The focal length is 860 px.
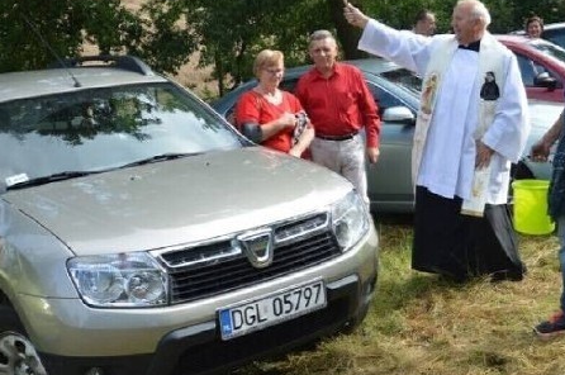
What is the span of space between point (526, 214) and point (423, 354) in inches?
56.6

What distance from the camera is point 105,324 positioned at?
142 inches

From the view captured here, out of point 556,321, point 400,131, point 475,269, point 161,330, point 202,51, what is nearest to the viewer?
point 161,330

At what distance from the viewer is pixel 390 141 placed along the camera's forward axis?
717 centimetres

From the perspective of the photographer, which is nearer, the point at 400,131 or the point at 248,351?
the point at 248,351

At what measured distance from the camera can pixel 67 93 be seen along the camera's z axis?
5066mm

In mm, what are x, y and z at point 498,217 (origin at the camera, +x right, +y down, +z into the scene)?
(1422, 196, 5577)

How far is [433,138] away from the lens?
17.5 ft

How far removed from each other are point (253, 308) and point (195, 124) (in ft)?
5.52

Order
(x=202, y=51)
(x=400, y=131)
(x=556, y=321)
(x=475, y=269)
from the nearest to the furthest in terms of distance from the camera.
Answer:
1. (x=556, y=321)
2. (x=475, y=269)
3. (x=400, y=131)
4. (x=202, y=51)

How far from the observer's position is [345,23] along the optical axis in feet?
51.0

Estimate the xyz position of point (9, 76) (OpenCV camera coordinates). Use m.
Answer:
(-1.72, -0.70, 5.52)

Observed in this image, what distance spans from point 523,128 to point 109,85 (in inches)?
98.8

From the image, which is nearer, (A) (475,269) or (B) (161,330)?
(B) (161,330)

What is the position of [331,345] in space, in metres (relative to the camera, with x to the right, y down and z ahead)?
(0.28, 0.90, 4.87)

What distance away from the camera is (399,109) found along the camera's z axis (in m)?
6.89

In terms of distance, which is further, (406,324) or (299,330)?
(406,324)

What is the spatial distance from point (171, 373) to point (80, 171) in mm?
1319

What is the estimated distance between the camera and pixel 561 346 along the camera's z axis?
14.8 ft

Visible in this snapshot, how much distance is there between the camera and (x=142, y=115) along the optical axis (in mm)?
5072

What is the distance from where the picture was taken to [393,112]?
22.6 feet

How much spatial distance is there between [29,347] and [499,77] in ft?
10.0

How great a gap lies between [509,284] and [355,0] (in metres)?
11.9
